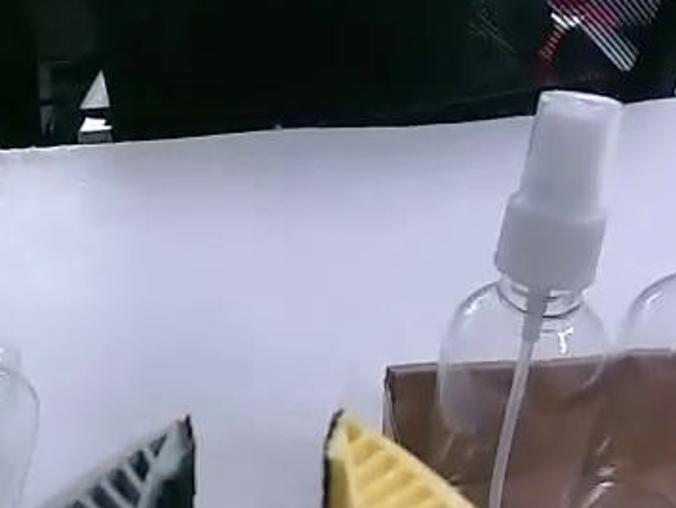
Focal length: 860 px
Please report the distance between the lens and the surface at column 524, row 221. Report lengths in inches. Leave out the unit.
7.7
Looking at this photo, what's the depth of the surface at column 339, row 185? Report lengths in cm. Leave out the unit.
44.7
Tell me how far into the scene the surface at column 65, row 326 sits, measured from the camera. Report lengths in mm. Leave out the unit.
353
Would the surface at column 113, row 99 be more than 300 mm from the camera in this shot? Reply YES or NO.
YES.
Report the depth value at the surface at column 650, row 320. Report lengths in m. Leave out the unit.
0.224
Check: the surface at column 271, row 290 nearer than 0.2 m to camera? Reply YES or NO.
NO.
